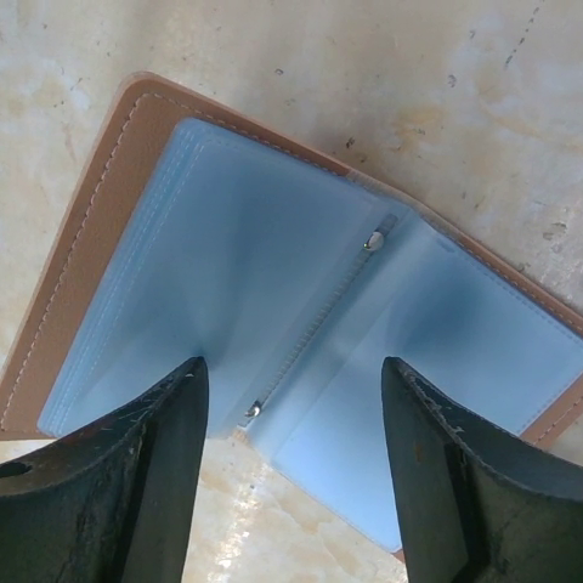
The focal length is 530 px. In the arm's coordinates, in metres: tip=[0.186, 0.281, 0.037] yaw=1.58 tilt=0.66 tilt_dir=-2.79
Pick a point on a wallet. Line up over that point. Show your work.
Wallet: at (245, 258)
Where the gripper would land: (294, 367)
Gap right in the image ≈ -0.008 m
Gap up in the image ≈ 0.033 m
Image right, in the arm's axes = (cos(yaw), sin(yaw)) = (cos(1.58), sin(1.58)) = (-0.009, 1.000)
Image up, in the arm's axes = (-sin(yaw), cos(yaw)) = (-1.000, -0.009)
Move = gap right × image right + gap up × image up = -0.008 × (-0.009, 1.000) + 0.033 × (-1.000, -0.009) = (-0.033, -0.008) m
Target = tip + move = (0.186, 0.281) + (-0.033, -0.008) = (0.153, 0.273) m
Length of the move = √((-0.033)² + (-0.008)²) = 0.034 m
Lined up already (within 0.02 m)? 0.034 ≥ 0.02, so no
